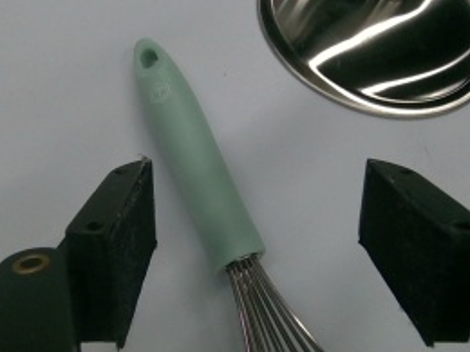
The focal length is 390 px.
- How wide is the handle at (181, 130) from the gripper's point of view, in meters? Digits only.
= 0.022
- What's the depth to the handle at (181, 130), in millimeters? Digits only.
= 171
